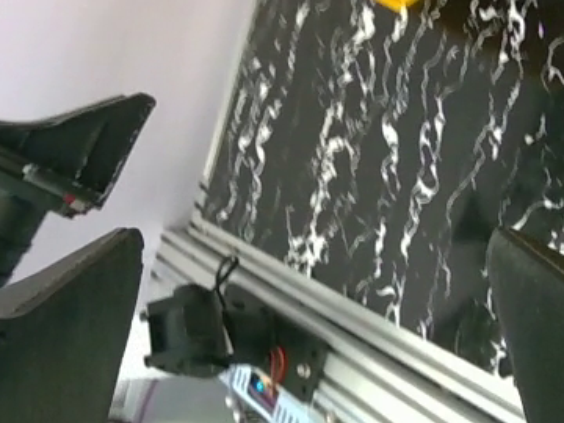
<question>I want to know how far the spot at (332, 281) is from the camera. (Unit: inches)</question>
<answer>Roughly 26.1 inches.</answer>
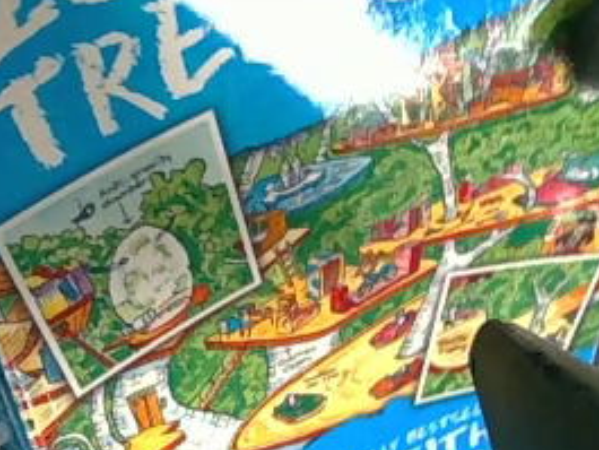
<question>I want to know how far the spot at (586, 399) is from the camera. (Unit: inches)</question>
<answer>Roughly 4.2 inches.</answer>
